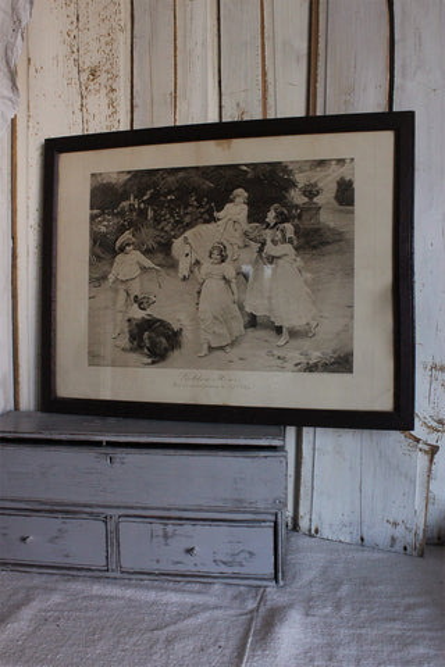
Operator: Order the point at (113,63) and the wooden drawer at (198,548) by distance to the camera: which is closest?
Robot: The wooden drawer at (198,548)
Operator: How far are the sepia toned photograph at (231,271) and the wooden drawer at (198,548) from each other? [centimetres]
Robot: 47.6 centimetres
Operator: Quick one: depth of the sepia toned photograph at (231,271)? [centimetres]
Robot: 95.2 centimetres
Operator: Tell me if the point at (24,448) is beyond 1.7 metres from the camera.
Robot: No
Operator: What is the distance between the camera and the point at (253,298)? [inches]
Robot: 37.3 inches
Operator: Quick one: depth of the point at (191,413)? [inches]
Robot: 37.3 inches
